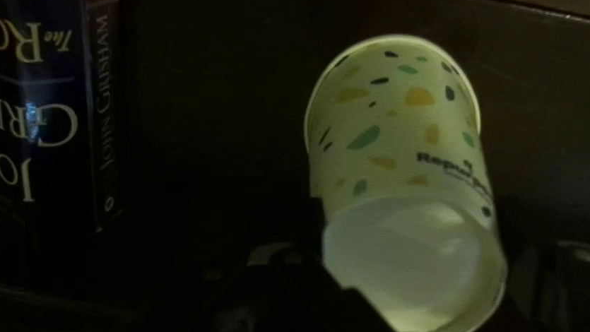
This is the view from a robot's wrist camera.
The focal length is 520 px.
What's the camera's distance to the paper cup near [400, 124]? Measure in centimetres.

about 17.0 centimeters

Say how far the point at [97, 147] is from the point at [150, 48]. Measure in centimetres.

about 5.8 centimeters

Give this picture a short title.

Speckled paper cup near books

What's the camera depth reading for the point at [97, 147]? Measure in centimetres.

about 26.6 centimeters

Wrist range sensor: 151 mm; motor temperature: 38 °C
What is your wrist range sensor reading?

151 mm

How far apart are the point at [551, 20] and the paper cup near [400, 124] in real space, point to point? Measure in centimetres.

about 10.8 centimeters

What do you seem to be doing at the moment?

You seem to be grasping or handling a patterned paper cup.

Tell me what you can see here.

A pale paper cup with green, orange and dark speckles is in front of a dark gripper on a dark surface, with John Grisham books appearing upside down at the left.

